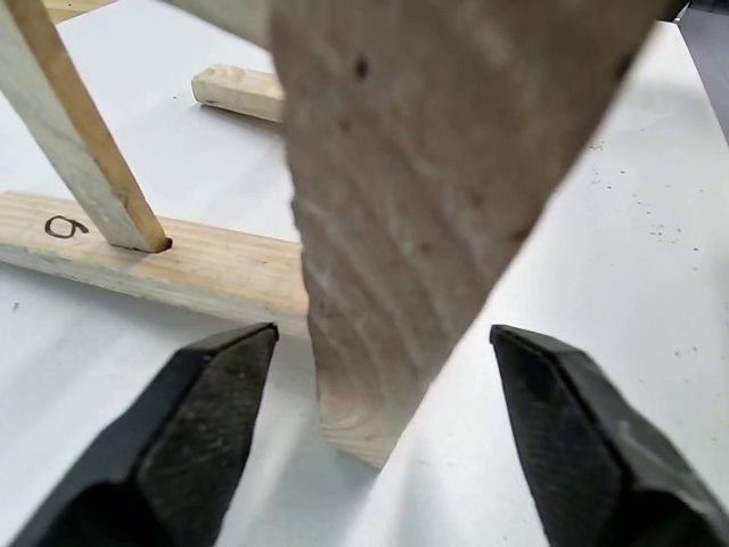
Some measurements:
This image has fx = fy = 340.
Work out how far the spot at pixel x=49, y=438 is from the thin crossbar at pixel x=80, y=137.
roughly 11.1 cm
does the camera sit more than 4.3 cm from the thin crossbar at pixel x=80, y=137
yes
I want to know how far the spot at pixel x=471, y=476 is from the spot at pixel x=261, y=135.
roughly 25.9 cm
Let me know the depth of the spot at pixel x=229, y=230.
roughly 14.3 cm
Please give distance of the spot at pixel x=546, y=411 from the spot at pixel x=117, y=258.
roughly 16.5 cm
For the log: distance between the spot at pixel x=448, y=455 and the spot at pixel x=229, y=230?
roughly 12.5 cm
